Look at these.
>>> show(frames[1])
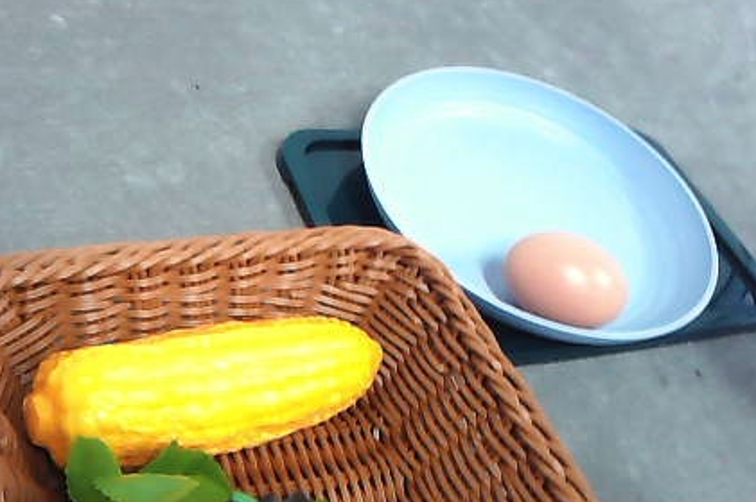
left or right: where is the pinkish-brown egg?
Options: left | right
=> right
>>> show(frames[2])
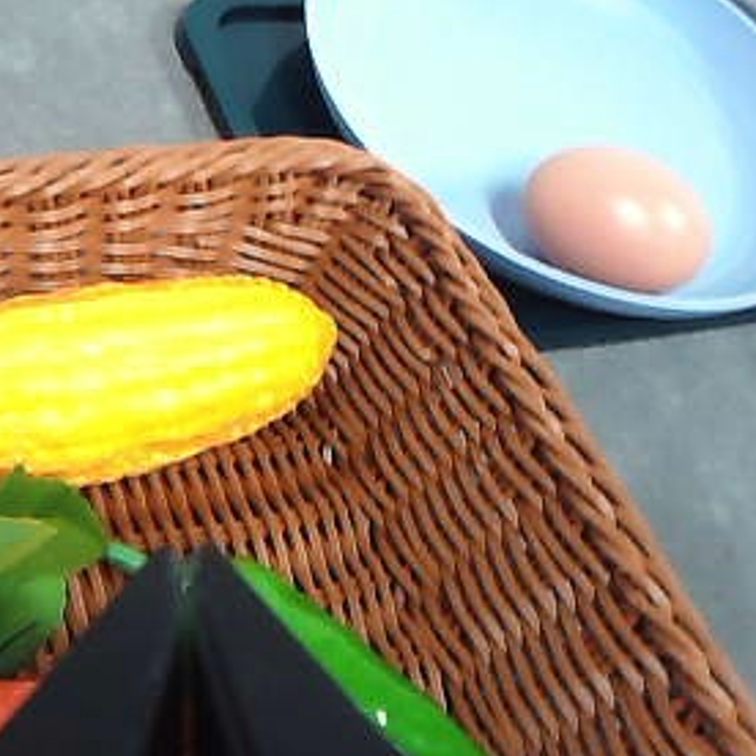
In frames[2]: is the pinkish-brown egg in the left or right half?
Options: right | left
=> right
